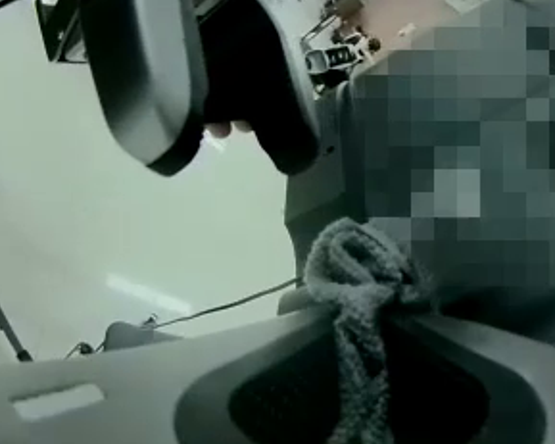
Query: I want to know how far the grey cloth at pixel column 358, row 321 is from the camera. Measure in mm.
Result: 95mm
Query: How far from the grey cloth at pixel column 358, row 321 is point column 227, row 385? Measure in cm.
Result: 4.7cm
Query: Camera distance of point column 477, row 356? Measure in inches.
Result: 2.4in
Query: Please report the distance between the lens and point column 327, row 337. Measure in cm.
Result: 9.3cm
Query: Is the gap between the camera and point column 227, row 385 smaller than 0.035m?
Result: No
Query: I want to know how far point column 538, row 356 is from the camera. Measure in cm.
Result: 5.3cm
